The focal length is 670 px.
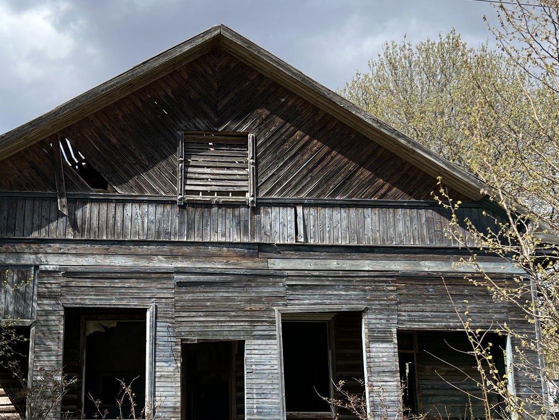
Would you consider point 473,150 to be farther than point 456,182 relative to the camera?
No

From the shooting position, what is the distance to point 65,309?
1281 cm

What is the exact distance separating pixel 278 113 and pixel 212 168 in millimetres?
1833

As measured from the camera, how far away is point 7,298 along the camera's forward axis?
463 inches

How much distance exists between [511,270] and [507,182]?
8688mm

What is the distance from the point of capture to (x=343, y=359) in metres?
14.8

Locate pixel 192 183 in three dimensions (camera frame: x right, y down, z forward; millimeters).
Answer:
(-1715, -507, 13200)

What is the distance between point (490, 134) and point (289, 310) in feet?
24.2

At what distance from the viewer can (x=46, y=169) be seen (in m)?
12.5

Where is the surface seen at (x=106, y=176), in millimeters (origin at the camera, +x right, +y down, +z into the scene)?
(-3319, -642, 12779)

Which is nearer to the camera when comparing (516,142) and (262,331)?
(516,142)

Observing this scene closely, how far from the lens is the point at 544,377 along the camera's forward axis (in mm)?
12333

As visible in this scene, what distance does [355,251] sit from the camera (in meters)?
13.3

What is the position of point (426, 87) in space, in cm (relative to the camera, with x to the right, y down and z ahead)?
(593, -492, 2845)

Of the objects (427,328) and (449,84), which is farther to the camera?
(449,84)

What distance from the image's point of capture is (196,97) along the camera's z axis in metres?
13.8

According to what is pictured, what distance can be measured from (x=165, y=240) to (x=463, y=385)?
315 inches

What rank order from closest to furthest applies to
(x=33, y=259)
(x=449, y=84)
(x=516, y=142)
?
(x=516, y=142), (x=33, y=259), (x=449, y=84)

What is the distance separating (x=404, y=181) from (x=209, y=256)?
428 cm

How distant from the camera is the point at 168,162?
1317cm

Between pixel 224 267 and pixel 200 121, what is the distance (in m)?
3.06

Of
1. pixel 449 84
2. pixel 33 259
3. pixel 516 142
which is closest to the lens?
pixel 516 142

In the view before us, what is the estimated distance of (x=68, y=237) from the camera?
12256 millimetres
